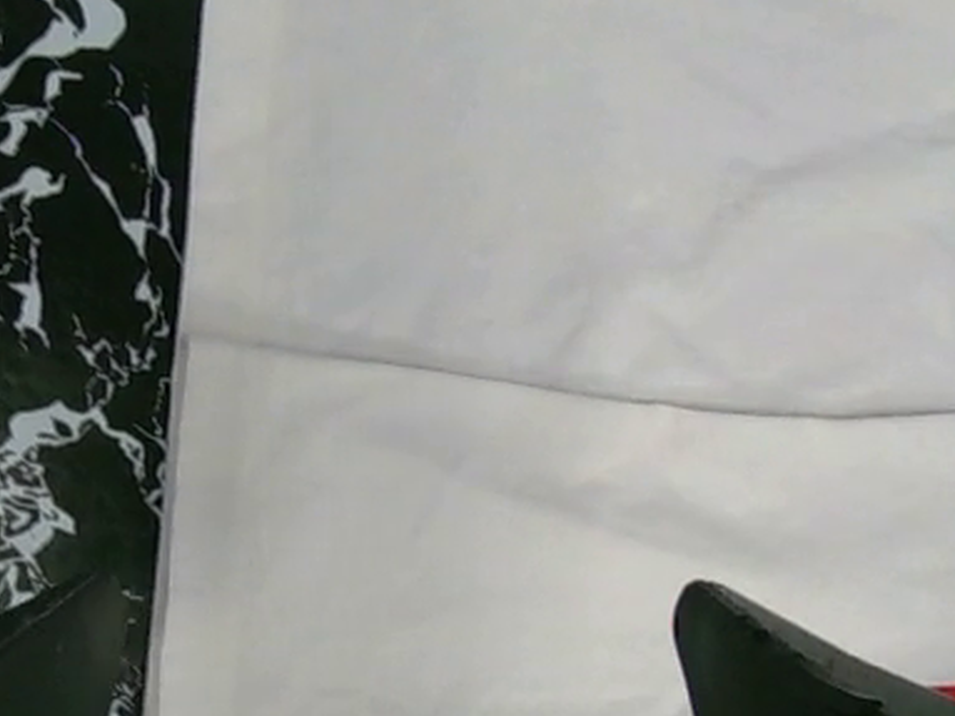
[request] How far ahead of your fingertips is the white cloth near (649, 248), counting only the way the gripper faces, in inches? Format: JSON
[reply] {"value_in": 9.0}
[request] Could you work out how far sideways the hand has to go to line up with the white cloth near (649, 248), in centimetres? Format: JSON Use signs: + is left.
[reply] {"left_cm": -9.2}
